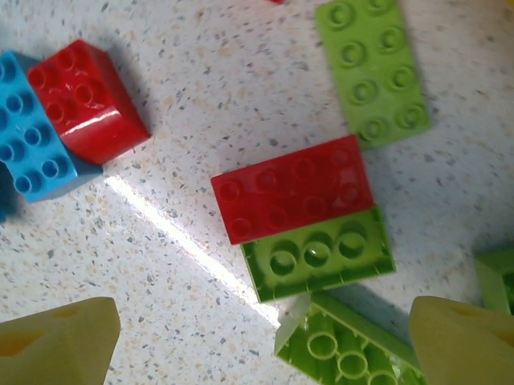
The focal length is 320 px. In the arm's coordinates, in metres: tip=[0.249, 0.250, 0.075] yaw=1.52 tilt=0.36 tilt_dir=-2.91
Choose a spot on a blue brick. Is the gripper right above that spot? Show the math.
Blue brick: at (28, 128)
Where the gripper would land: (274, 257)
Gap right in the image ≈ -0.108 m
Gap up in the image ≈ 0.061 m
Image right, in the arm's axes = (cos(yaw), sin(yaw)) = (cos(1.52), sin(1.52)) = (0.051, 0.999)
Image up, in the arm's axes = (-sin(yaw), cos(yaw)) = (-0.999, 0.051)
Move = gap right × image right + gap up × image up = -0.108 × (0.051, 0.999) + 0.061 × (-0.999, 0.051) = (-0.066, -0.105) m
Goal = tip + move = (0.249, 0.250) + (-0.066, -0.105) = (0.183, 0.145) m
Length of the move = √((-0.066)² + (-0.105)²) = 0.124 m
Lined up (within 0.02 m)? 0.124 ≥ 0.02, so no
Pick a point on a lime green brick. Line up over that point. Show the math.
Lime green brick: at (317, 253)
Where the gripper would land: (274, 257)
Gap right in the image ≈ 0.020 m
Gap up in the image ≈ 0.001 m
Image right, in the arm's axes = (cos(yaw), sin(yaw)) = (cos(1.52), sin(1.52)) = (0.051, 0.999)
Image up, in the arm's axes = (-sin(yaw), cos(yaw)) = (-0.999, 0.051)
Move = gap right × image right + gap up × image up = 0.020 × (0.051, 0.999) + 0.001 × (-0.999, 0.051) = (0.000, 0.020) m
Goal = tip + move = (0.249, 0.250) + (0.000, 0.020) = (0.249, 0.270) m
Length of the move = √(0.000² + 0.020²) = 0.02000 m
Already lined up (within 0.02 m)? 0.02000 ≥ 0.02, so no
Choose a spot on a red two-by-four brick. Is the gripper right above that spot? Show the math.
Red two-by-four brick: at (293, 188)
Where the gripper would land: (274, 257)
Gap right in the image ≈ 0.008 m
Gap up in the image ≈ 0.032 m
Image right, in the arm's axes = (cos(yaw), sin(yaw)) = (cos(1.52), sin(1.52)) = (0.051, 0.999)
Image up, in the arm's axes = (-sin(yaw), cos(yaw)) = (-0.999, 0.051)
Move = gap right × image right + gap up × image up = 0.008 × (0.051, 0.999) + 0.032 × (-0.999, 0.051) = (-0.032, 0.010) m
Goal = tip + move = (0.249, 0.250) + (-0.032, 0.010) = (0.217, 0.260) m
Length of the move = √((-0.032)² + 0.010²) = 0.034 m
Lined up (within 0.02 m)? 0.034 ≥ 0.02, so no
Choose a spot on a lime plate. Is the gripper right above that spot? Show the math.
Lime plate: at (369, 72)
Where the gripper would land: (274, 257)
Gap right in the image ≈ 0.040 m
Gap up in the image ≈ 0.080 m
Image right, in the arm's axes = (cos(yaw), sin(yaw)) = (cos(1.52), sin(1.52)) = (0.051, 0.999)
Image up, in the arm's axes = (-sin(yaw), cos(yaw)) = (-0.999, 0.051)
Move = gap right × image right + gap up × image up = 0.040 × (0.051, 0.999) + 0.080 × (-0.999, 0.051) = (-0.078, 0.044) m
Goal = tip + move = (0.249, 0.250) + (-0.078, 0.044) = (0.171, 0.294) m
Length of the move = √((-0.078)² + 0.044²) = 0.090 m
Lined up (within 0.02 m)? 0.090 ≥ 0.02, so no
